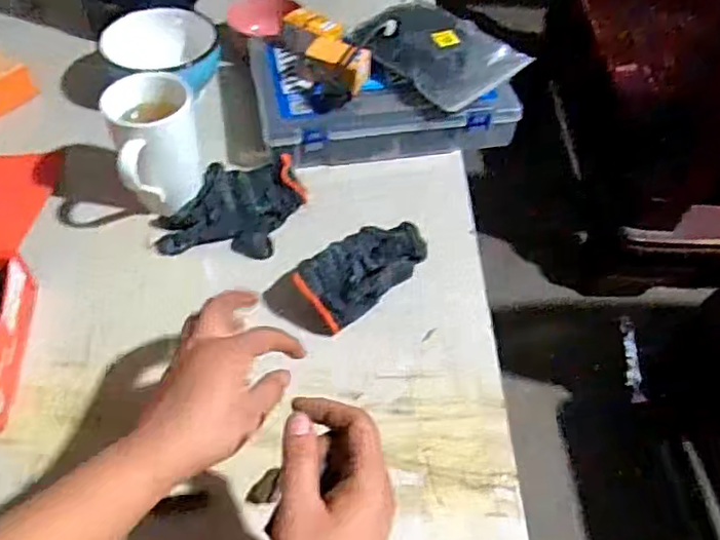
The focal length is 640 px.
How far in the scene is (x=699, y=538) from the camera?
0.933 meters

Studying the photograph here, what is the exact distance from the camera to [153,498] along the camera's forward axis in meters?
0.358

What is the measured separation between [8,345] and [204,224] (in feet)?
0.680

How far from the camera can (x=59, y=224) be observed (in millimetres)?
653

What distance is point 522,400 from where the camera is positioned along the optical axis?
103.7 centimetres

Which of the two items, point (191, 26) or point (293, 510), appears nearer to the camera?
point (293, 510)

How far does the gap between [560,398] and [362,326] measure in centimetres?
58.5

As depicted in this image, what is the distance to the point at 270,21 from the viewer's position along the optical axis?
87.5 centimetres

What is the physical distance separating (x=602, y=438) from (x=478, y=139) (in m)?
0.633

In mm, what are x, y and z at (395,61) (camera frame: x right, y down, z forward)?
(41, -238, 727)

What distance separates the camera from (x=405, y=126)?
0.718 m

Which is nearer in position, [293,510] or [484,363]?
[293,510]

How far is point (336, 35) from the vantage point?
2.413ft

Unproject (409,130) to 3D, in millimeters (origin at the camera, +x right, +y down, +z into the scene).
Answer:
(56, -157, 721)

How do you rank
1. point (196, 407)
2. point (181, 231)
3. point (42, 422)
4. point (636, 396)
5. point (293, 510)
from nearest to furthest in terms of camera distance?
point (293, 510) < point (196, 407) < point (42, 422) < point (181, 231) < point (636, 396)

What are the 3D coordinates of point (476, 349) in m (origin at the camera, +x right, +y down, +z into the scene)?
(0.105, 0.072, 0.579)

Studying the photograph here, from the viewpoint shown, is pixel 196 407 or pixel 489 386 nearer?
pixel 196 407

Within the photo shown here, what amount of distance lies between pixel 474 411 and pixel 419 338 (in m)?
0.082

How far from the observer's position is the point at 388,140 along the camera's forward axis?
0.724 meters

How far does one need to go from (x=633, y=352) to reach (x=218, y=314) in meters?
0.827

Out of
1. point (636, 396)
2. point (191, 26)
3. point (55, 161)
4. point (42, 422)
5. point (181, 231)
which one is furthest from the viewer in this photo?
point (636, 396)

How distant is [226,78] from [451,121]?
29.7 cm

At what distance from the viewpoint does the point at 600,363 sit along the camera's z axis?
3.676 ft
